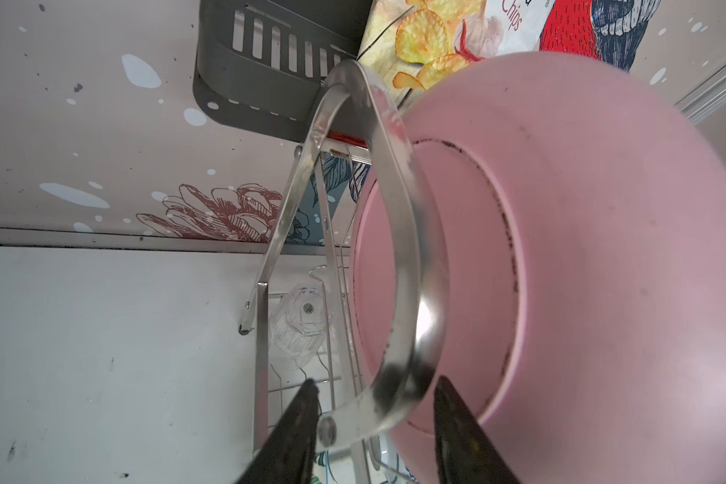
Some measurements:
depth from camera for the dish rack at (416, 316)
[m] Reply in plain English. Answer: It's about 0.077 m away.
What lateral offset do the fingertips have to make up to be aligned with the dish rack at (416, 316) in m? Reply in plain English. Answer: About 0.012 m to the right, I think.
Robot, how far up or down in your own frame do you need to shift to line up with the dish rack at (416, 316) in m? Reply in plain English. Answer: You need 0.033 m up.
